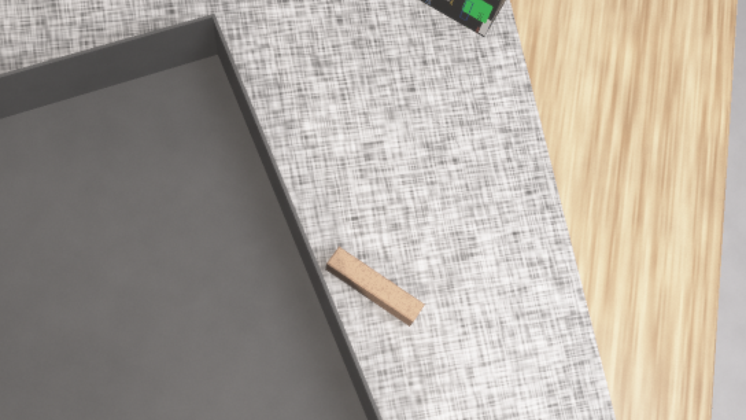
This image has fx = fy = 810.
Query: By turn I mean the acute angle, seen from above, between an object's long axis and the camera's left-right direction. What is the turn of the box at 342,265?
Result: 34 degrees.
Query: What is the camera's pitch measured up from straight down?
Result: 20 degrees.
